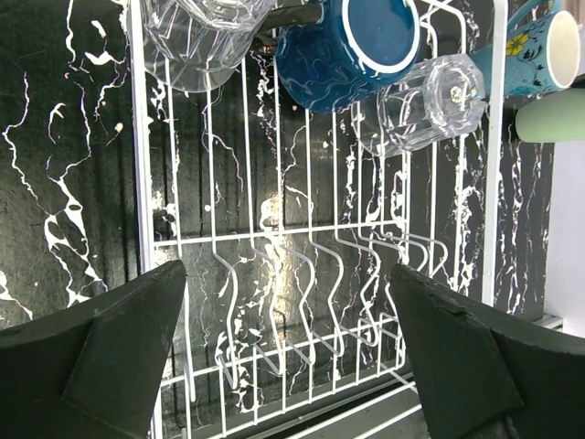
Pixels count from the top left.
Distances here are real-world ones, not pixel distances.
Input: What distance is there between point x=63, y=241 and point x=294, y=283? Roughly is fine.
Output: 200 millimeters.
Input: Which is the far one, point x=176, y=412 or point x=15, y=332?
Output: Point x=176, y=412.
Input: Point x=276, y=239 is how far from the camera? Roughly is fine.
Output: 339 millimeters.
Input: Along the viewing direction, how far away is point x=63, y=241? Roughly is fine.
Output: 247 millimeters.
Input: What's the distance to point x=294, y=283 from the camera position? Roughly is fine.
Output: 354 millimeters.
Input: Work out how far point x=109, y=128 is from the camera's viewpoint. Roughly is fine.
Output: 256 millimeters.
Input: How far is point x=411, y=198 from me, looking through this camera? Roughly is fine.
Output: 435 millimeters.
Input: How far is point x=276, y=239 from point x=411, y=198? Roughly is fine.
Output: 192 millimeters.
